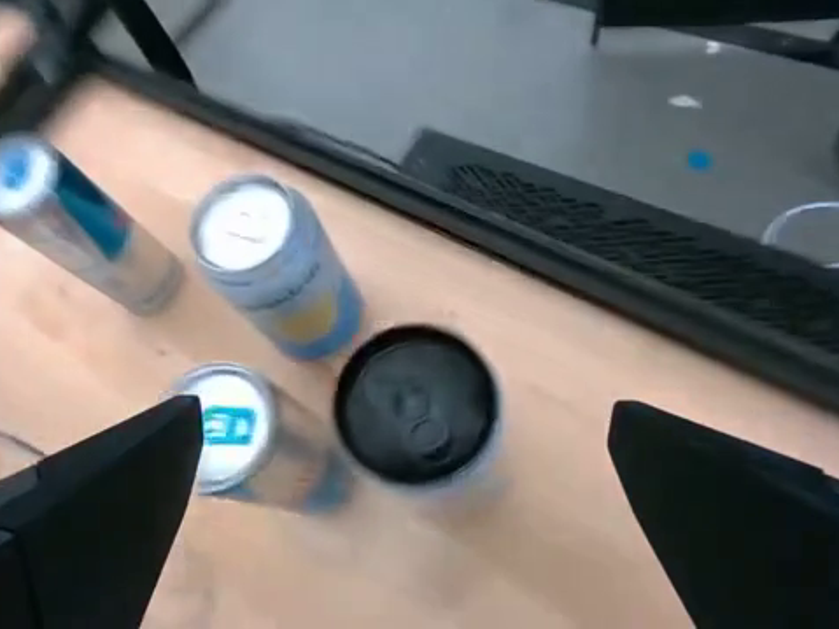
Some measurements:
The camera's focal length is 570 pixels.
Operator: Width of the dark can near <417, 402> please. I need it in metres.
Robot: about 0.053 m
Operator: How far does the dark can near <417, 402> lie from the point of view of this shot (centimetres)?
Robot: about 18.6 cm
